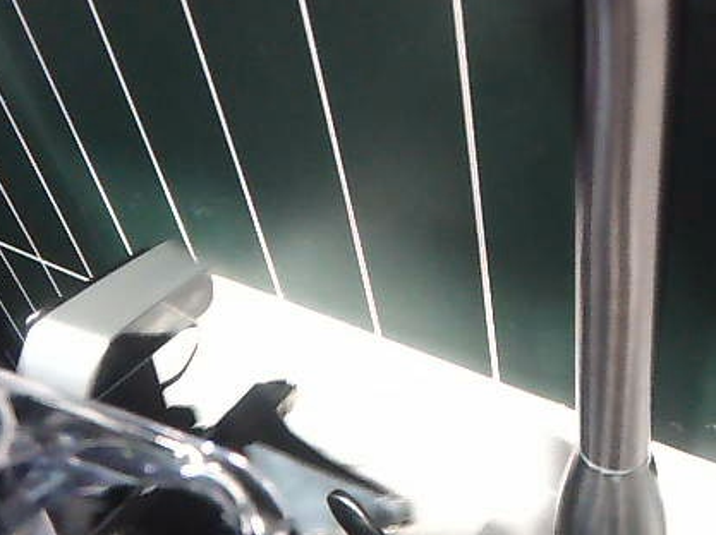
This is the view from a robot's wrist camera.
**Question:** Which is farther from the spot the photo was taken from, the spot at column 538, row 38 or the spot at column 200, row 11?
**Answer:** That would be the spot at column 200, row 11.

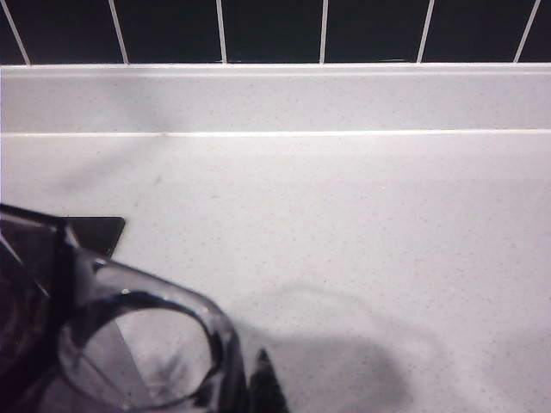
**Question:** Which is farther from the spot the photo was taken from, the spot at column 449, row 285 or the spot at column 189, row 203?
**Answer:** That would be the spot at column 189, row 203.

